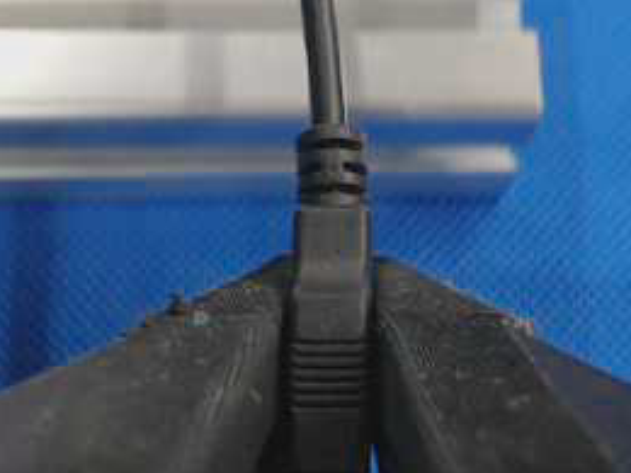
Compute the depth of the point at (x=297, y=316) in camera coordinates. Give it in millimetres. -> approximately 141 mm
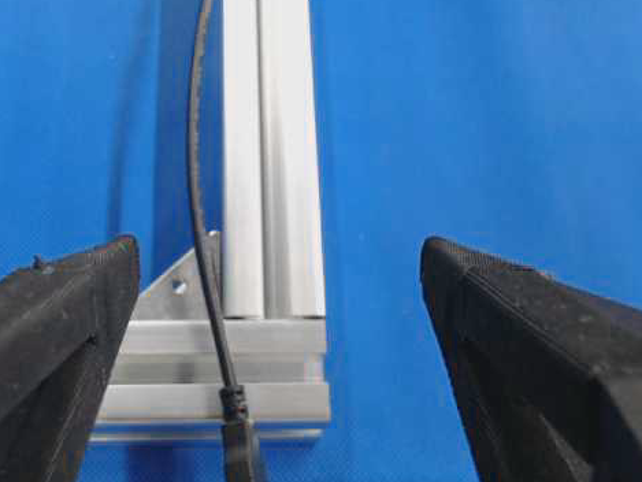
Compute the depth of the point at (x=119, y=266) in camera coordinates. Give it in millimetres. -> approximately 142 mm
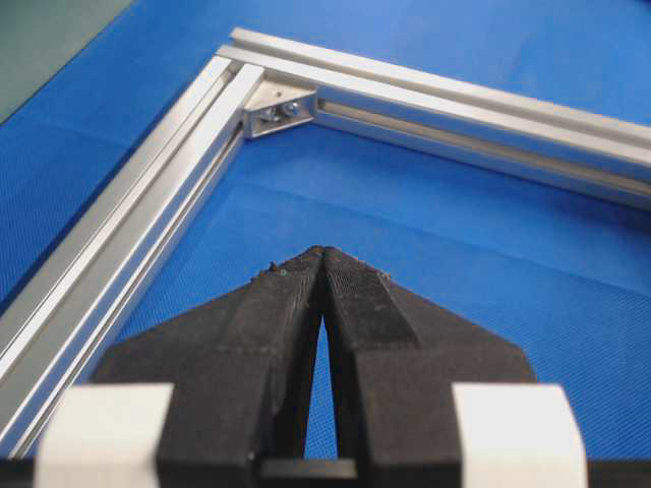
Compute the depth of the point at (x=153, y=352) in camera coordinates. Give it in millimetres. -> approximately 80 mm
